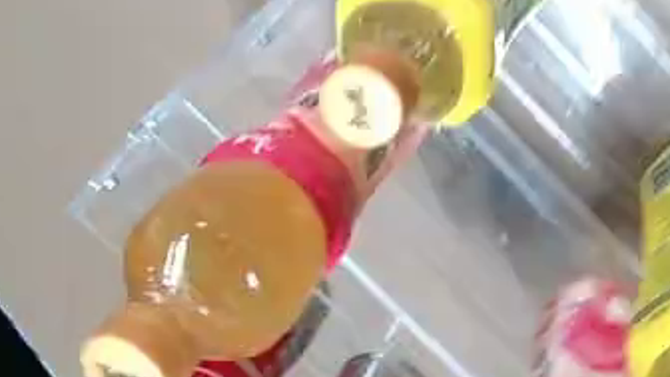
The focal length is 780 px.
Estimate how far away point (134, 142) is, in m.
0.353
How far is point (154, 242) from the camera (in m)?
0.252
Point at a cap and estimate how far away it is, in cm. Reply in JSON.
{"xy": [140, 346], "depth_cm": 22.0}
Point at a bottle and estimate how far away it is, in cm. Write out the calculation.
Location: (228, 256)
Endpoints: (182, 183), (304, 305)
Apparent span = sqrt((304 - 182)**2 + (305 - 183)**2) = 173 px
Real span ~ 6.0 cm
Depth = focal length * real span / apparent span = 780 * 6.0 / 173 = 27.1 cm
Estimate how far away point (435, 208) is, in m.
0.530
